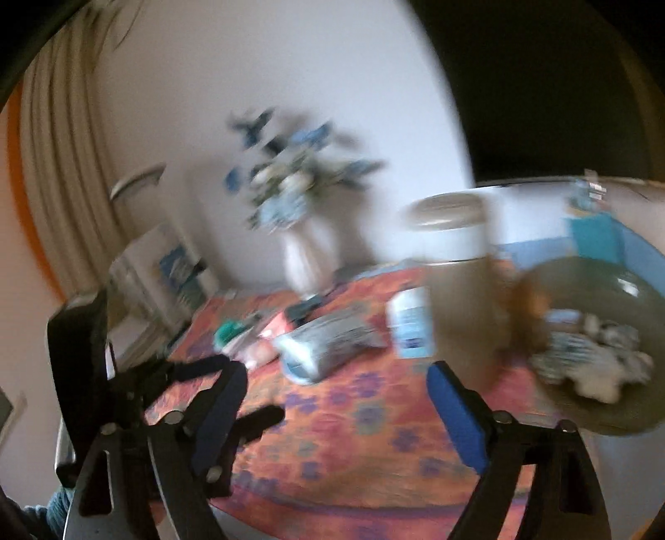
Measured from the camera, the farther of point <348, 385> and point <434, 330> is point <348, 385>.
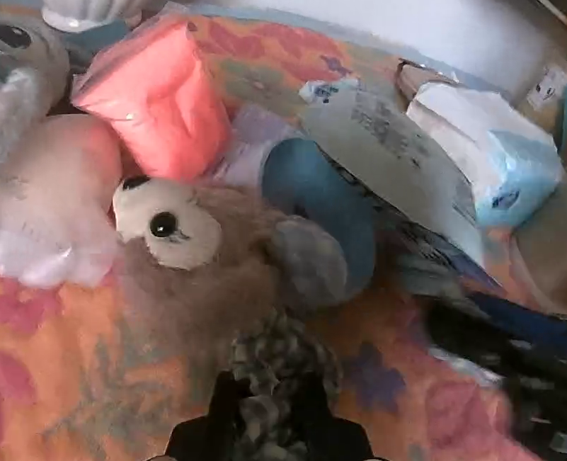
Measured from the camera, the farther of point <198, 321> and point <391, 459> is point <391, 459>.
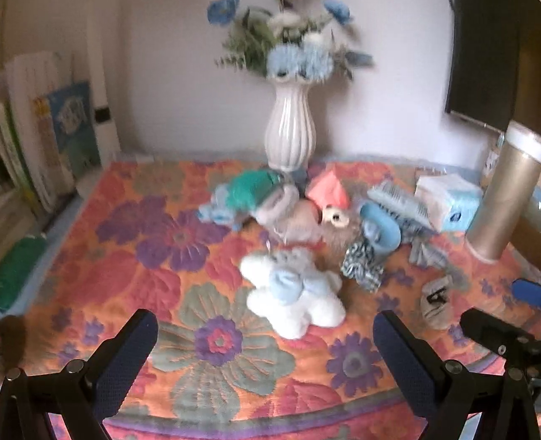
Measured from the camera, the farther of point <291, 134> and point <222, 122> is point <222, 122>.
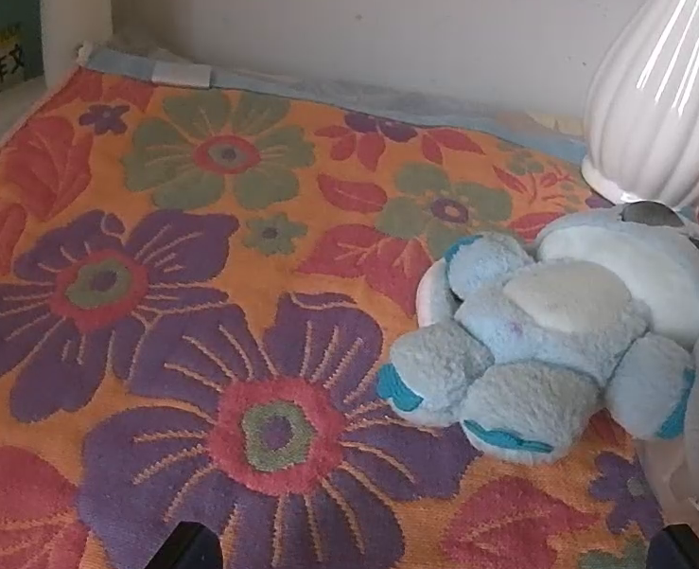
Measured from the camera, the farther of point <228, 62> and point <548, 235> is point <228, 62>.
